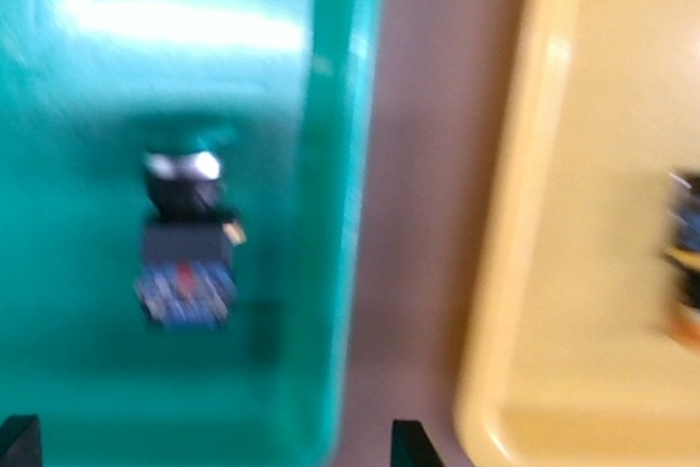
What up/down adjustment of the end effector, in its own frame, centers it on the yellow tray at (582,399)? down: 42 mm
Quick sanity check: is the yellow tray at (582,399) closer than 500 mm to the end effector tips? yes
